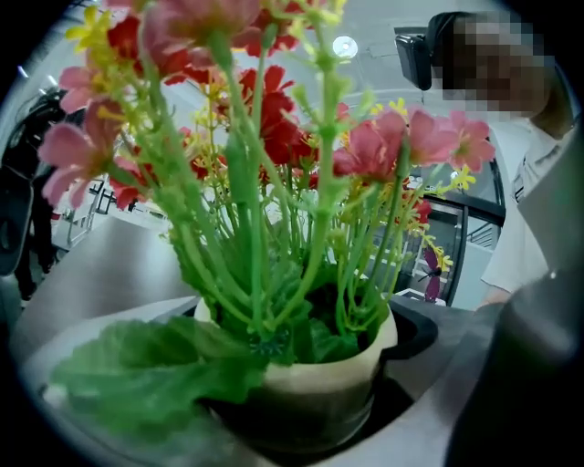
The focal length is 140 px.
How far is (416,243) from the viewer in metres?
1.80
